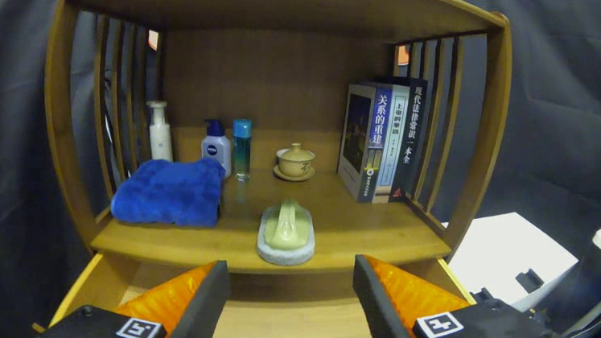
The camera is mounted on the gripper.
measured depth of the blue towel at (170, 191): 36.3 centimeters
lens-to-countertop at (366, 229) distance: 40.7 centimeters
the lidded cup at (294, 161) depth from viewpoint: 54.5 centimeters
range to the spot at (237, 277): 41.0 centimeters
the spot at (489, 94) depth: 26.5 centimeters
